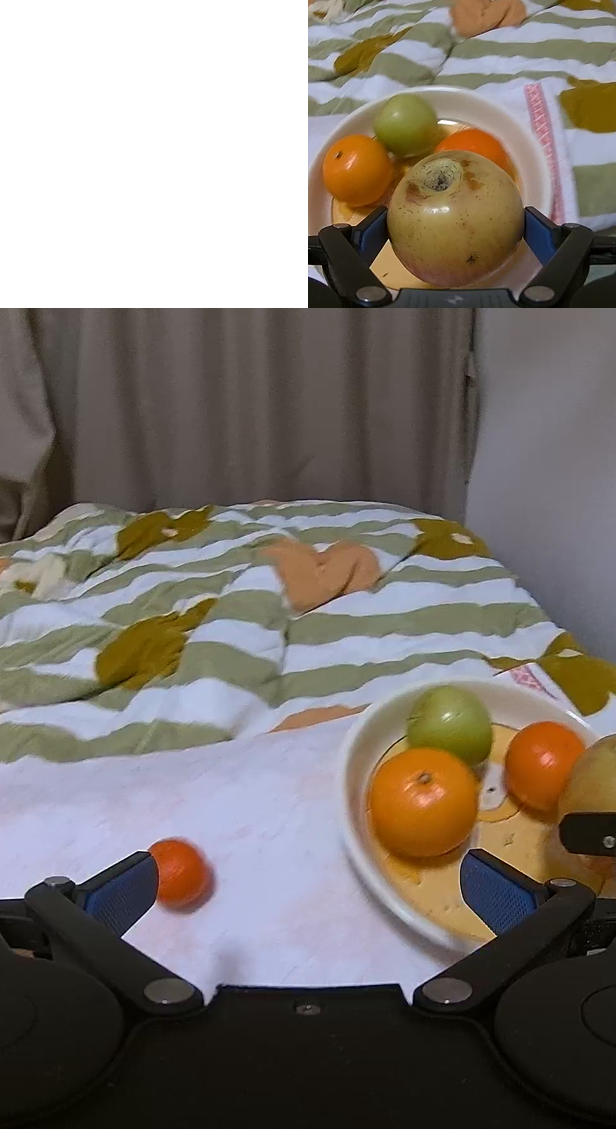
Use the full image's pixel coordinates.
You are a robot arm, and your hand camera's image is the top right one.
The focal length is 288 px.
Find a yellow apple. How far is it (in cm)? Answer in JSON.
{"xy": [456, 210], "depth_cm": 10.7}
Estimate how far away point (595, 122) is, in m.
0.40
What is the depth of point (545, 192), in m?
0.20
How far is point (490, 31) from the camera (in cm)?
71.6
